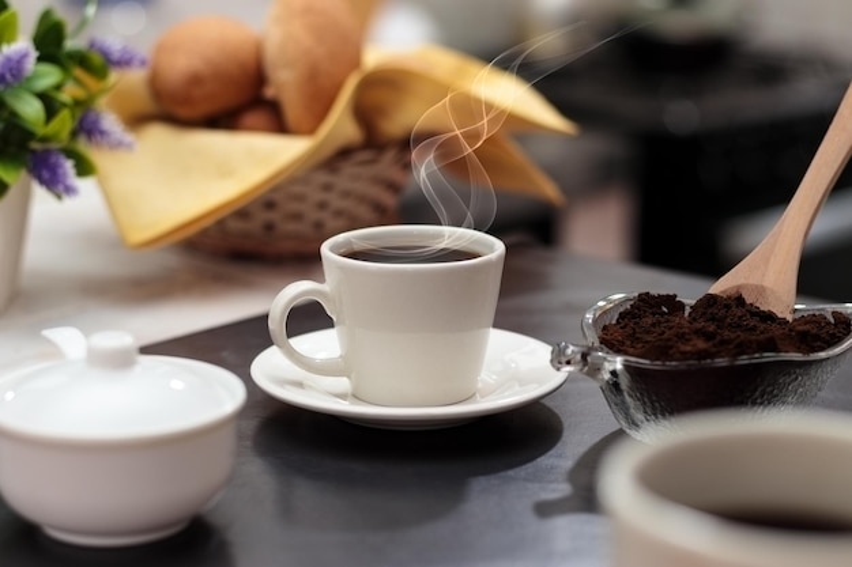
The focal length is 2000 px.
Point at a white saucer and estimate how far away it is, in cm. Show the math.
Position in the image: (493, 392)
Endpoints: (259, 384), (564, 381)
Apparent span = √((564 - 259)² + (384 - 381)²) = 305 px
Actual span ≈ 16.1 cm
Depth = focal length · actual span / apparent span = 2000 · 16.1 / 305 = 105.6 cm
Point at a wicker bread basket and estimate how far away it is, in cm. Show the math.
Position in the image: (313, 205)
Endpoints: (191, 246), (408, 167)
Apparent span = √((408 - 191)² + (246 - 167)²) = 231 px
Actual span ≈ 15.5 cm
Depth = focal length · actual span / apparent span = 2000 · 15.5 / 231 = 134.2 cm
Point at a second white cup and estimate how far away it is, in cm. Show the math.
Position in the image: (402, 312)
Endpoints: (271, 336), (497, 293)
Apparent span = √((497 - 271)² + (336 - 293)²) = 230 px
Actual span ≈ 11.9 cm
Depth = focal length · actual span / apparent span = 2000 · 11.9 / 230 = 103.5 cm
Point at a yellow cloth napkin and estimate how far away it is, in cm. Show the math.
Position in the image: (358, 114)
Endpoints: (101, 180), (546, 102)
Apparent span = √((546 - 101)² + (180 - 102)²) = 452 px
Actual span ≈ 29.7 cm
Depth = focal length · actual span / apparent span = 2000 · 29.7 / 452 = 131.4 cm
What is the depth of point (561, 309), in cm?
125.0
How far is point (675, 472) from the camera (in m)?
0.840
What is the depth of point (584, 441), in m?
1.030
